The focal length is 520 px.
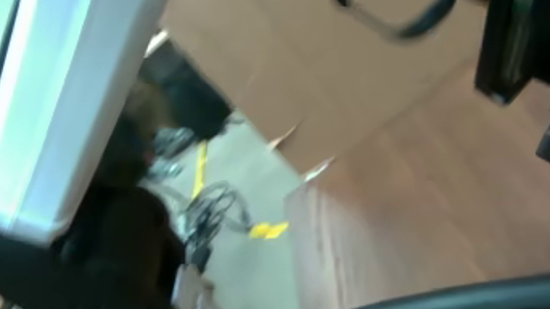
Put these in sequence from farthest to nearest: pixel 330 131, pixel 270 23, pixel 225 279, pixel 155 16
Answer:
pixel 225 279 > pixel 330 131 > pixel 270 23 > pixel 155 16

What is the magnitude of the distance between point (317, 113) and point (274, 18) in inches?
7.54

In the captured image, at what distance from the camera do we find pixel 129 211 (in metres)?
0.333

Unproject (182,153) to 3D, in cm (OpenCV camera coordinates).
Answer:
(-70.9, -0.5, 400.8)

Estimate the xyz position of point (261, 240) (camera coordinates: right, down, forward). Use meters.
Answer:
(-0.068, 0.428, 2.588)

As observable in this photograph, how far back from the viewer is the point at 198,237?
2.971 m

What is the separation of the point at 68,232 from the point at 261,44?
0.610 meters

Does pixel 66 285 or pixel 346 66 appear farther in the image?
pixel 346 66

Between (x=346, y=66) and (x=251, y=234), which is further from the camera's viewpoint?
(x=251, y=234)

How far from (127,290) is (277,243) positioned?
2.208m

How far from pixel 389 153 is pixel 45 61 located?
73.6 centimetres

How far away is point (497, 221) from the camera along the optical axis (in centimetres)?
65.2

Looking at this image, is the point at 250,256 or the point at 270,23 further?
the point at 250,256

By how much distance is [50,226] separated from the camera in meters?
0.280

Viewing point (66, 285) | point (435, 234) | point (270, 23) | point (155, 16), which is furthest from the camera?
point (270, 23)

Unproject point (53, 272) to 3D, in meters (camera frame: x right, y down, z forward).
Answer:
(-0.124, 0.067, 0.290)

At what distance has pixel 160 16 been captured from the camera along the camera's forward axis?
21.7cm

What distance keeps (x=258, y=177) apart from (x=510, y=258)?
2.476 m

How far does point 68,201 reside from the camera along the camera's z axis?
10.77 inches

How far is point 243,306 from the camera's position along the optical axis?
7.642 ft

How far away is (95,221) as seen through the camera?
0.317 metres

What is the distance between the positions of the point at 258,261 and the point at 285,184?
0.490 metres

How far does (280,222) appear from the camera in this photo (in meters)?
2.583
